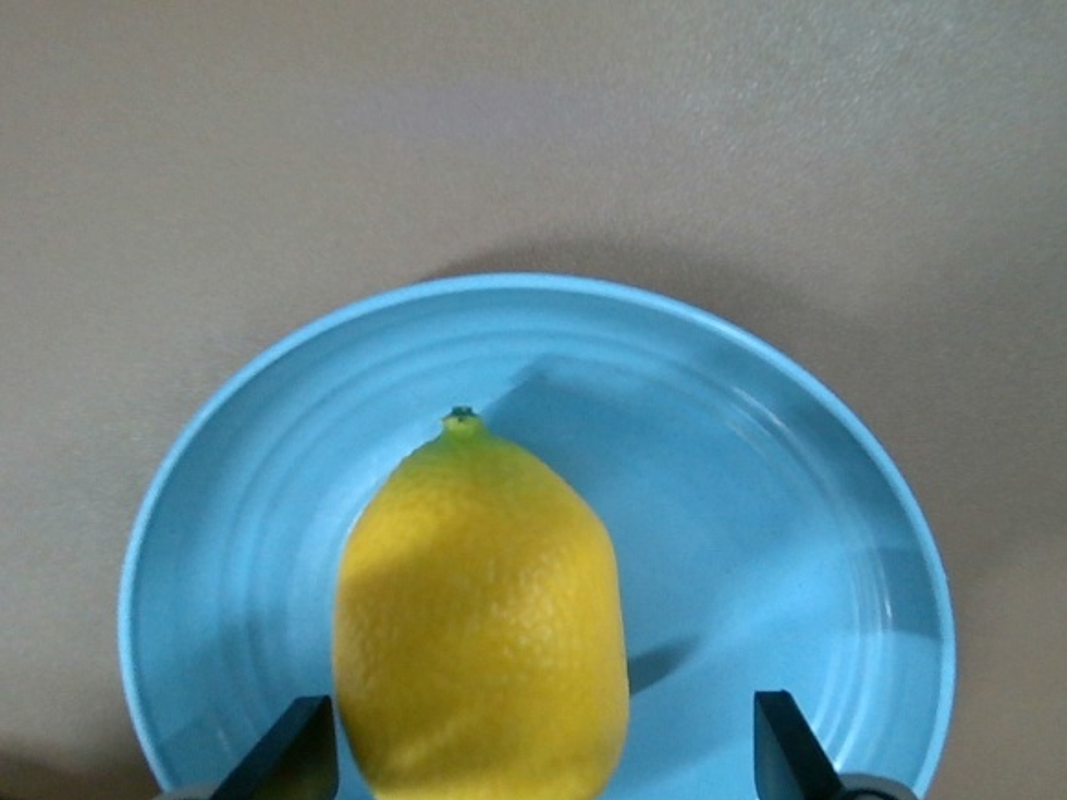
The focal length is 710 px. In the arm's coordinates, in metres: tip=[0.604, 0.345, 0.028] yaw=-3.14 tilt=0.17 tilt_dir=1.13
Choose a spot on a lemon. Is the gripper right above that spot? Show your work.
Lemon: at (479, 637)
Spot straight below the gripper: (546, 703)
Gap right in the picture ≈ -0.006 m
Gap up in the picture ≈ 0.037 m
Picture right, in the arm's axes = (cos(yaw), sin(yaw)) = (cos(-3.14), sin(-3.14)) = (-1.000, -0.002)
Picture up, in the arm's axes = (-sin(yaw), cos(yaw)) = (0.002, -1.000)
Move = gap right × picture right + gap up × picture up = -0.006 × (-1.000, -0.002) + 0.037 × (0.002, -1.000) = (0.006, -0.037) m
Target = tip + move = (0.604, 0.345) + (0.006, -0.037) = (0.610, 0.308) m
Length of the move = √(0.006² + (-0.037)²) = 0.037 m
Lined up (within 0.02 m)? 0.037 ≥ 0.02, so no
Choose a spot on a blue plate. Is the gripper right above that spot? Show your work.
Blue plate: at (775, 515)
Spot straight below the gripper: (546, 703)
Gap right in the picture ≈ 0.054 m
Gap up in the picture ≈ 0.039 m
Picture right, in the arm's axes = (cos(yaw), sin(yaw)) = (cos(-3.14), sin(-3.14)) = (-1.000, -0.002)
Picture up, in the arm's axes = (-sin(yaw), cos(yaw)) = (0.002, -1.000)
Move = gap right × picture right + gap up × picture up = 0.054 × (-1.000, -0.002) + 0.039 × (0.002, -1.000) = (-0.054, -0.039) m
Target = tip + move = (0.604, 0.345) + (-0.054, -0.039) = (0.550, 0.306) m
Length of the move = √((-0.054)² + (-0.039)²) = 0.067 m
Lined up (within 0.02 m)? 0.067 ≥ 0.02, so no
